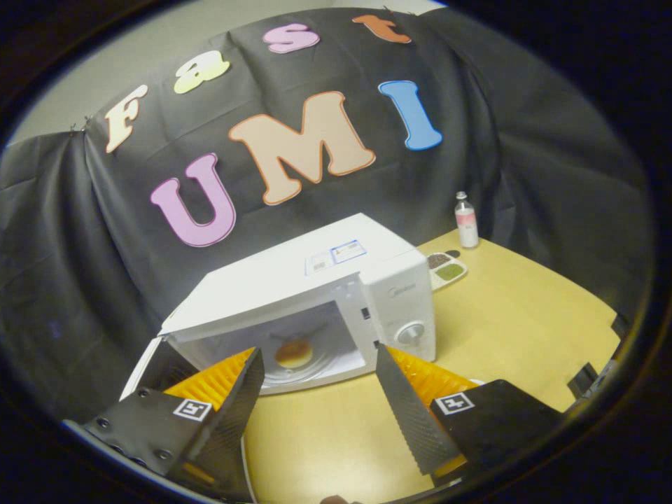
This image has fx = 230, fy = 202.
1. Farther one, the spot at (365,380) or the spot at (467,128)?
spot at (467,128)
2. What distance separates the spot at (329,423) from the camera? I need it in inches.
10.8
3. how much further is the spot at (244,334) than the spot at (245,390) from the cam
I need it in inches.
16.5
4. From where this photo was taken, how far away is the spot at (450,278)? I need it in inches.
21.1
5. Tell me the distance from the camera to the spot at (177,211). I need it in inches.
23.2
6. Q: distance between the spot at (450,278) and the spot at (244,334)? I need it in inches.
22.1
